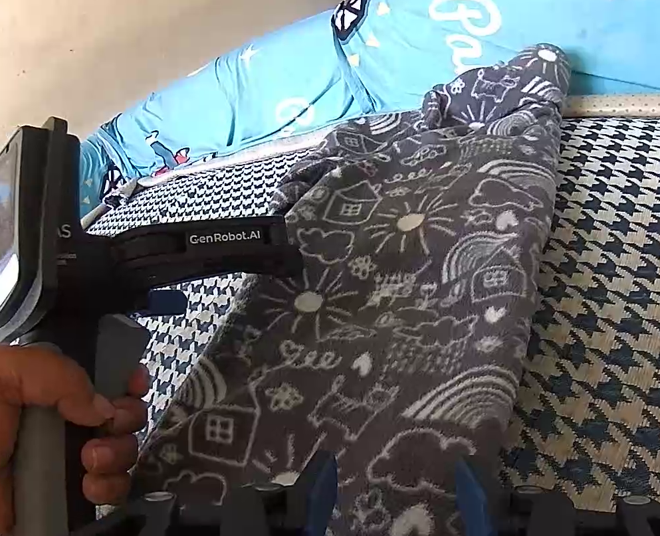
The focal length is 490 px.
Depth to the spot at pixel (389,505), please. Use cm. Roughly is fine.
16 cm
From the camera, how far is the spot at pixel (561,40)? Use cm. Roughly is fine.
43 cm
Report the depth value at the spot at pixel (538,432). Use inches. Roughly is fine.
7 in
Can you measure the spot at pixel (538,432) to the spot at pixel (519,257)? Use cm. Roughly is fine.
9 cm
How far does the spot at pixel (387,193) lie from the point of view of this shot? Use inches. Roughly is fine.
14 in
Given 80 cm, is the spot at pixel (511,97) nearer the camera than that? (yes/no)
yes
